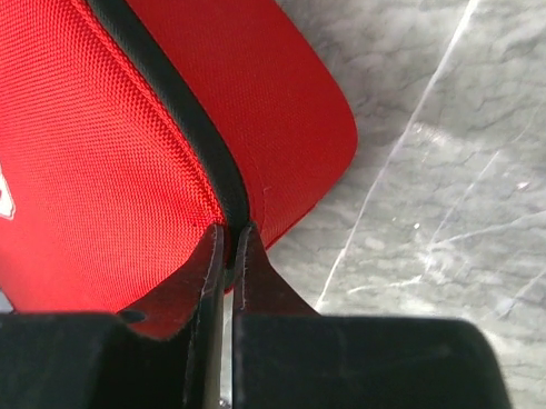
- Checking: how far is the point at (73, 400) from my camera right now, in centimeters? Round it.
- 3 centimeters
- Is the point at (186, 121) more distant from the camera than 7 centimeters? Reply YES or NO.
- YES
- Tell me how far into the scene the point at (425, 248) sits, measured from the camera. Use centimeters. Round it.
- 21 centimeters
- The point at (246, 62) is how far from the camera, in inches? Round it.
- 6 inches
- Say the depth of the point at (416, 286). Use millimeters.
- 220 millimeters
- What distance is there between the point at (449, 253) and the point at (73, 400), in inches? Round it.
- 8 inches
